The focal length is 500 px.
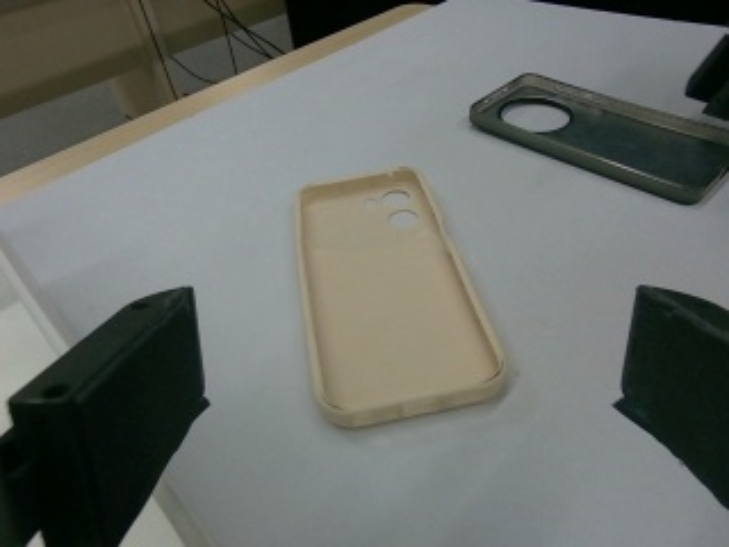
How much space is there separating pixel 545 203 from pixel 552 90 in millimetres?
145

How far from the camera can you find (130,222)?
12.88 inches

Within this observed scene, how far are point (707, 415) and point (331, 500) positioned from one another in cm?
13.8

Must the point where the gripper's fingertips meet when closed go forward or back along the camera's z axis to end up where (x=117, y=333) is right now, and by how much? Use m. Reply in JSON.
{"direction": "back", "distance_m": 0.039}

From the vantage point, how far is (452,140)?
36.1cm

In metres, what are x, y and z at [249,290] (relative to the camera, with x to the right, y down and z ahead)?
(-0.061, 0.009, 0.267)

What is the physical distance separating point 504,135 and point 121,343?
1.077 ft

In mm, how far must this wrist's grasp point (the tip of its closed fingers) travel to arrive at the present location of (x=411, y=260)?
157

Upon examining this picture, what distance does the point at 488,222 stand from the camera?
0.943 ft

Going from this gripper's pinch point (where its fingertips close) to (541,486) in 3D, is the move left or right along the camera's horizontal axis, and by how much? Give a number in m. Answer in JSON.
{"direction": "right", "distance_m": 0.052}

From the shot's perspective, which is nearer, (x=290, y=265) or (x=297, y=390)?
(x=297, y=390)

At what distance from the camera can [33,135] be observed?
207.4 cm

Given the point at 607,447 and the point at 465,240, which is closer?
the point at 607,447

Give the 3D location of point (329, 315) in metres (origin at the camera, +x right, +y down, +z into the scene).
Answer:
(-0.017, 0.021, 0.247)

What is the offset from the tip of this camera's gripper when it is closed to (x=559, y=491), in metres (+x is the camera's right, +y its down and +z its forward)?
(0.058, 0.070, 0.060)

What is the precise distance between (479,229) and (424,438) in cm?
13.5

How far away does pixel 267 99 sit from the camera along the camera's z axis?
448mm

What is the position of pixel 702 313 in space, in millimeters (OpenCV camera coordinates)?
(54, 6, 78)

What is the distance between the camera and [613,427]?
18.9 centimetres

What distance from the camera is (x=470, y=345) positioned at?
0.224 meters

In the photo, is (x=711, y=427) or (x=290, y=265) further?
(x=290, y=265)

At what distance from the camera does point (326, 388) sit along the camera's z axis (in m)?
0.215

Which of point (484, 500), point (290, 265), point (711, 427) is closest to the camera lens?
point (711, 427)

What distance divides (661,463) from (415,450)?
3.52 inches

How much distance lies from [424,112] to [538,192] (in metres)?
0.135

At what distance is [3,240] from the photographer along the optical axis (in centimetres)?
18.6

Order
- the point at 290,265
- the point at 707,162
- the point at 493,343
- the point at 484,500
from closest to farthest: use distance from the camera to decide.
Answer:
the point at 484,500, the point at 493,343, the point at 290,265, the point at 707,162
